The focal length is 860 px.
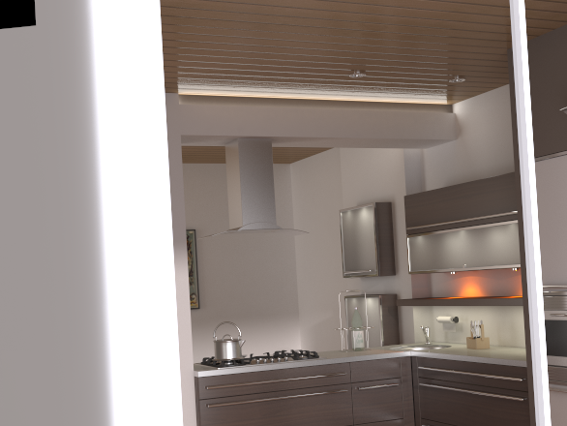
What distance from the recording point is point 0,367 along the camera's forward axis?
5.67ft

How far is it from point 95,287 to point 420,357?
4.41 m

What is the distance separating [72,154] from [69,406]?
0.53 meters

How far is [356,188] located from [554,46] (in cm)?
308

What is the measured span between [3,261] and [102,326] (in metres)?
0.25

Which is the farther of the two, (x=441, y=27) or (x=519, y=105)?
(x=441, y=27)

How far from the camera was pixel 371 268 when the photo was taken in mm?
7035

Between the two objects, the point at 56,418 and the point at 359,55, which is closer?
the point at 56,418

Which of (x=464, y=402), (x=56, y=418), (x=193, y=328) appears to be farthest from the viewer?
(x=193, y=328)

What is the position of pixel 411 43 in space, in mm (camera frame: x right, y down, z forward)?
(698, -922, 4760)

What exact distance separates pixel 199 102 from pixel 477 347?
2511mm

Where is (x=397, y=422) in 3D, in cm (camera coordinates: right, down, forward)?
(80, 147, 594)

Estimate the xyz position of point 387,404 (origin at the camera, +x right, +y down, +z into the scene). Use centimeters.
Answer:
(73, 133, 593)

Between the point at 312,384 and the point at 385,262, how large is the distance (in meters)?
1.59

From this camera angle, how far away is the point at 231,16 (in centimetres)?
411

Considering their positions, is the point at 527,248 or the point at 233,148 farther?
the point at 233,148

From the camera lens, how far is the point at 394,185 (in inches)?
275

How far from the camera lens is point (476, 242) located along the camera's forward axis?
18.9ft

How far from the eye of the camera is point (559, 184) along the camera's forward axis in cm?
465

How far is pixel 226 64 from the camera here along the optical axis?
4.97 meters

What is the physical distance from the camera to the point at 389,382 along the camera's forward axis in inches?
234

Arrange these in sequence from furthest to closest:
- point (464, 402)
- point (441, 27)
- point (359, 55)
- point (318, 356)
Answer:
point (318, 356), point (464, 402), point (359, 55), point (441, 27)

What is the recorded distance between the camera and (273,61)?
496cm
